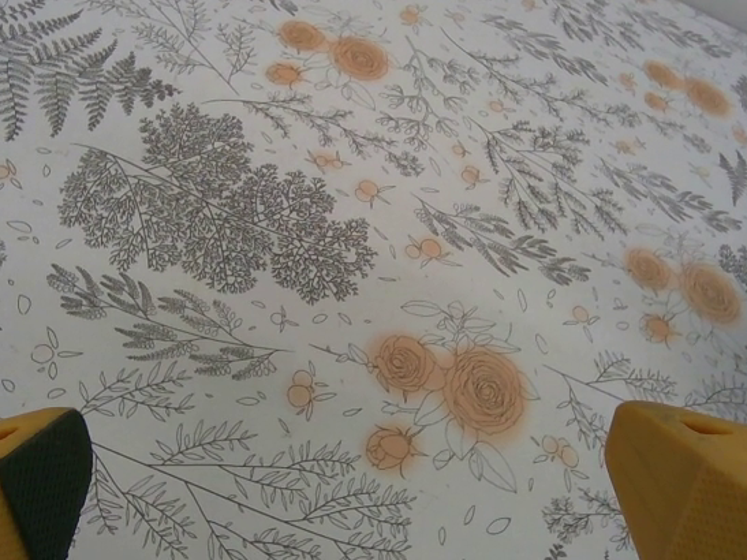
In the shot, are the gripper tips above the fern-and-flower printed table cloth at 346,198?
no
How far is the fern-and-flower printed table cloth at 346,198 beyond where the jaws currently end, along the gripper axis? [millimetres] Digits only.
205
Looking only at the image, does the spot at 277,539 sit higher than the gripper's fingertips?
no
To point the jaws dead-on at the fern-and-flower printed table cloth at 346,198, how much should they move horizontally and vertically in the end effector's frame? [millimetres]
2 to the right; 38 down
